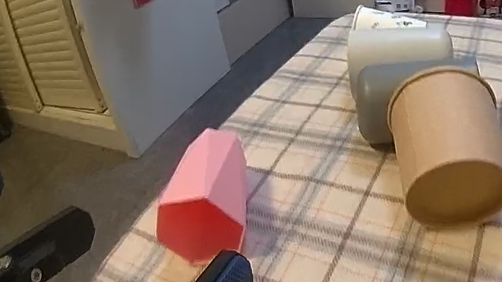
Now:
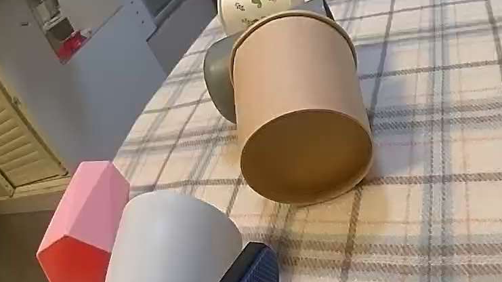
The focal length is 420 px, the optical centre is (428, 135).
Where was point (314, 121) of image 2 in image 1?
[481, 169]
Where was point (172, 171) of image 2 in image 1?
[291, 163]
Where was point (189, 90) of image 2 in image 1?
[306, 91]
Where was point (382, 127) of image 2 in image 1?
hidden
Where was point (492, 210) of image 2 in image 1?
out of view
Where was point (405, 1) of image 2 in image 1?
out of view
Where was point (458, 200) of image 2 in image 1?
out of view
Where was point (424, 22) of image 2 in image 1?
out of view
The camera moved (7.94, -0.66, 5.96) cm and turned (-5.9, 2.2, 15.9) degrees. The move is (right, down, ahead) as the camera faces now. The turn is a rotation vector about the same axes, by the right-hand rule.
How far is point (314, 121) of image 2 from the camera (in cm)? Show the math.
Same point in image 1: (481, 169)
Lens distortion: small
With the camera's turn undone = (481, 169) rotated by (5.9, -2.2, -15.9) degrees = (466, 113)
Disparity in x = 466 - 314 = 152 px
Pixels from centre = 466 - 428 = 38 px
Depth = (focal length * move right - pixels from centre * move ahead) / disparity = (420 * 7.94 - 38 * 5.96) / 152 = (3334.8 - 226.48) / 152 = 3108.32 / 152 = 20.4 cm
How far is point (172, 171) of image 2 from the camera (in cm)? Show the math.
Same point in image 1: (291, 163)
Lens distortion: too large to triangulate
Depth ~ 29.1 cm
